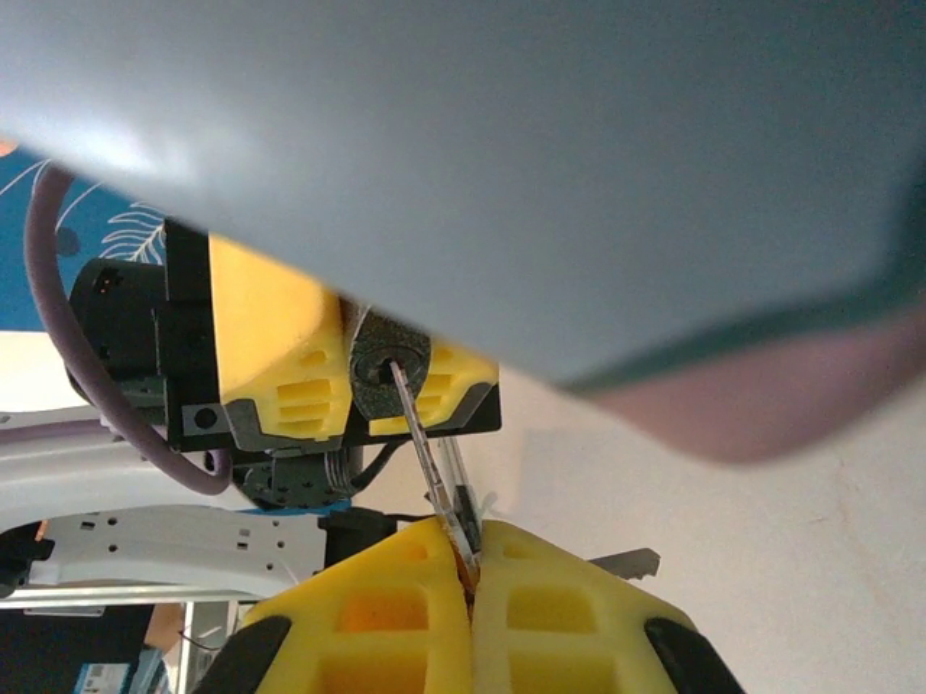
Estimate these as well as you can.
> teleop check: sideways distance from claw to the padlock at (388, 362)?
1.4 centimetres left
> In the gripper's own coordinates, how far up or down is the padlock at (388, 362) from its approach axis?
2.5 centimetres up
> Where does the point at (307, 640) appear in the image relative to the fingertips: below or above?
below
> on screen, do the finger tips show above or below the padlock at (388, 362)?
below
